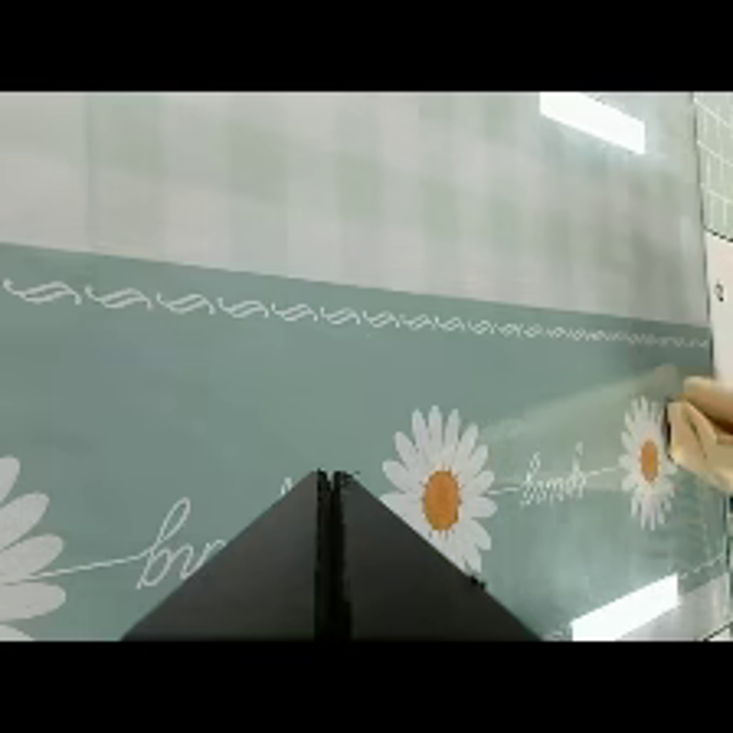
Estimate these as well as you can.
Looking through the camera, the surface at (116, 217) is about 344mm away.
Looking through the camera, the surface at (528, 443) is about 570mm away.
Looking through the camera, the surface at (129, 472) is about 339mm away.
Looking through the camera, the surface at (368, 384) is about 451mm away.
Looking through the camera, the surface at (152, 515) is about 345mm away.
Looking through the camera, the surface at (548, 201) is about 612mm away.
